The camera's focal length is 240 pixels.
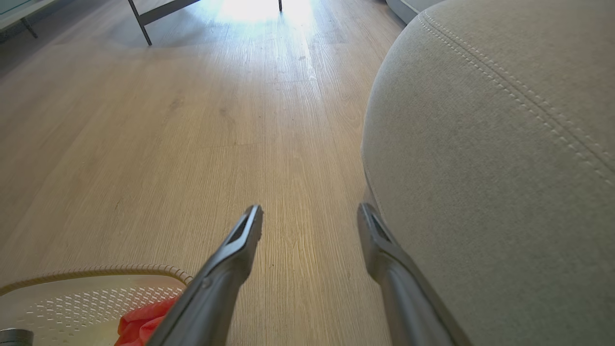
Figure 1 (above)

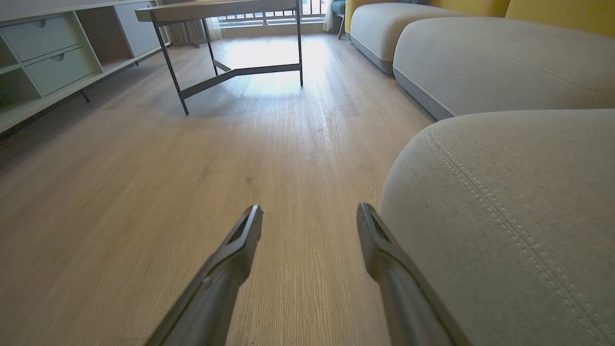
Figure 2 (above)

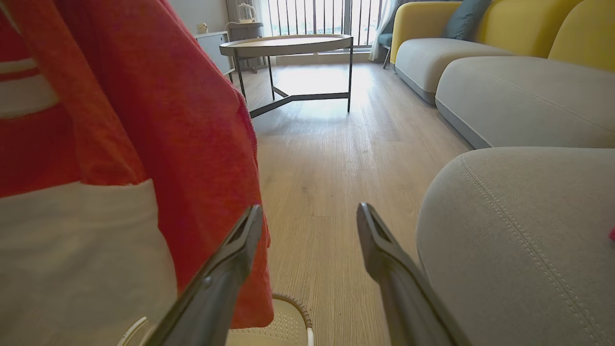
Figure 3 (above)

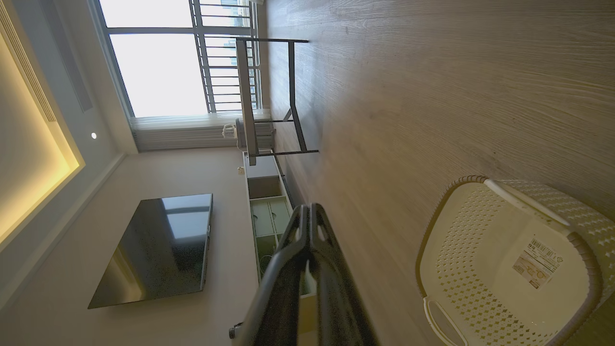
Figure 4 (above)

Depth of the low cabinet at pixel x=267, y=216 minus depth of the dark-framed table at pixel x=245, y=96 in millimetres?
543 mm

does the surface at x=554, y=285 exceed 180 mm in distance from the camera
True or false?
true

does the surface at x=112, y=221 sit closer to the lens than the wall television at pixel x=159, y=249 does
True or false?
false

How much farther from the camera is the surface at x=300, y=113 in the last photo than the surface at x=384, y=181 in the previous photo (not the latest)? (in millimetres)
1019 mm

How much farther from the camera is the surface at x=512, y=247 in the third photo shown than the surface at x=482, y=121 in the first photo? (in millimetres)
111 mm

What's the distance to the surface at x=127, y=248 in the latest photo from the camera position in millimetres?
1712 mm

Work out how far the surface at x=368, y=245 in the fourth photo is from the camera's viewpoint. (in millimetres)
1014 mm

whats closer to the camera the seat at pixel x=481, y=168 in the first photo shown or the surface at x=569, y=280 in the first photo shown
the surface at x=569, y=280 in the first photo shown

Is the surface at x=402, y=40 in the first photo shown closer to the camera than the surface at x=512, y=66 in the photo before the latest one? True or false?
true

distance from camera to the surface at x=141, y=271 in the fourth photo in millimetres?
1558 mm

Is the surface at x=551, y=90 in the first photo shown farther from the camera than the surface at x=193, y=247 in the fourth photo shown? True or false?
false

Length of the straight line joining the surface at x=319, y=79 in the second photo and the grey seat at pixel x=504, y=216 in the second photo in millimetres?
1458 mm

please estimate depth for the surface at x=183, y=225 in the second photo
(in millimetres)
634 mm

